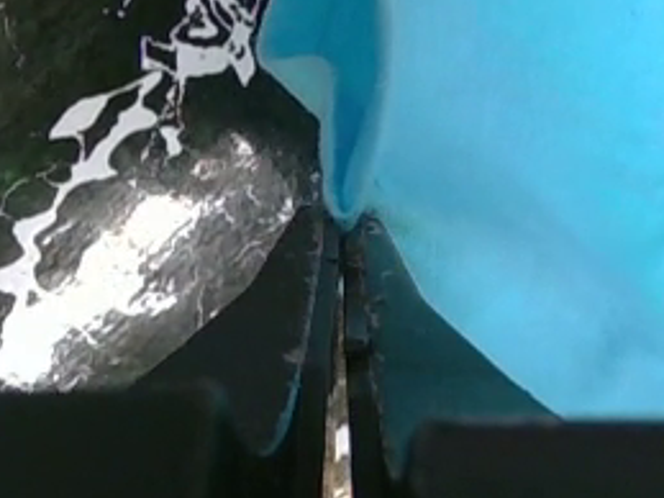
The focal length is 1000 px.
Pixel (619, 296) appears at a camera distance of 298 mm.
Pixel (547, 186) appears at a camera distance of 280 mm.
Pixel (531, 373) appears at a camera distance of 90 mm.
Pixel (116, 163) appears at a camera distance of 249 mm.
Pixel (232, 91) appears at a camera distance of 250 mm.
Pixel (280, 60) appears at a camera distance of 249 mm.
